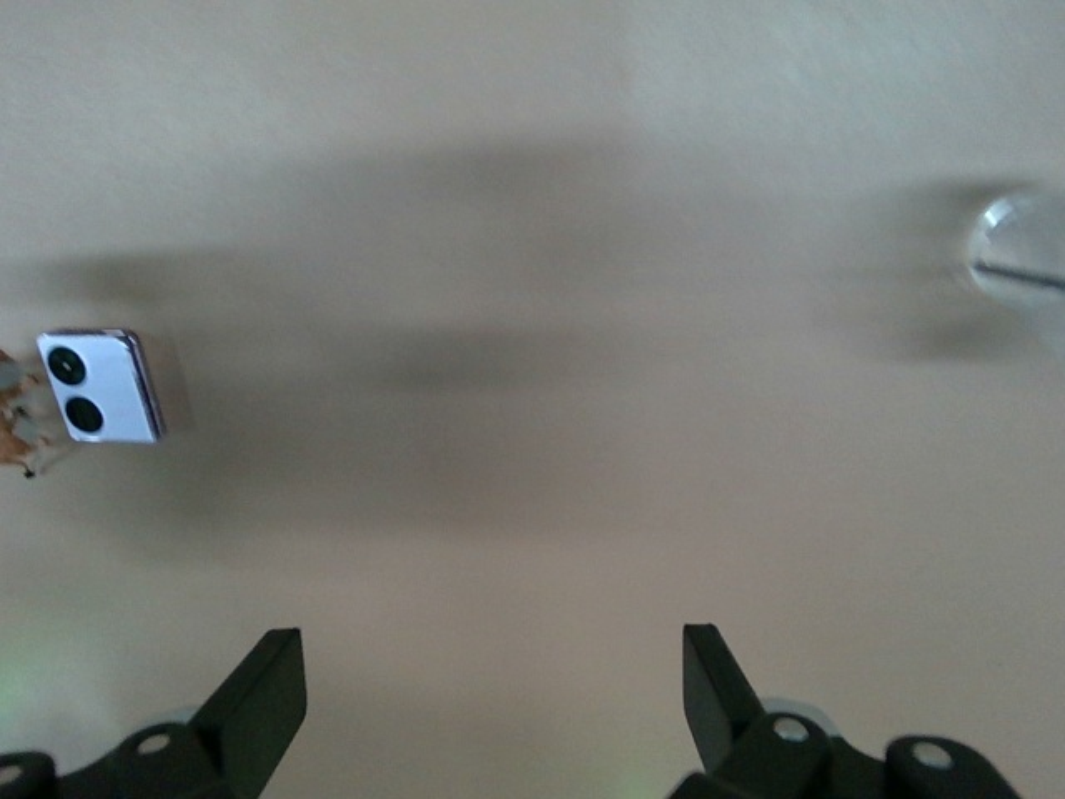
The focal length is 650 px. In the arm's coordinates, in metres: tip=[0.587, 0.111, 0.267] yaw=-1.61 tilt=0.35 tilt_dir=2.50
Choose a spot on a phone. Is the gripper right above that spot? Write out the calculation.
Phone: at (97, 367)
Spot straight below the gripper: (599, 332)
Error right in the image ≈ -0.363 m
Error up in the image ≈ -0.035 m
Image right, in the arm's axes = (cos(yaw), sin(yaw)) = (cos(-1.61), sin(-1.61)) = (-0.039, -0.999)
Image up, in the arm's axes = (-sin(yaw), cos(yaw)) = (0.999, -0.039)
Move = error right * image right + error up * image up = -0.363 * (-0.039, -0.999) + (-0.035) * (0.999, -0.039) = (-0.021, 0.364) m
Goal = tip + move = (0.587, 0.111) + (-0.021, 0.364) = (0.566, 0.475) m
Length of the move = sqrt((-0.021)^2 + 0.364^2) = 0.365 m
Lined up (within 0.02 m)? 0.365 >= 0.02, so no
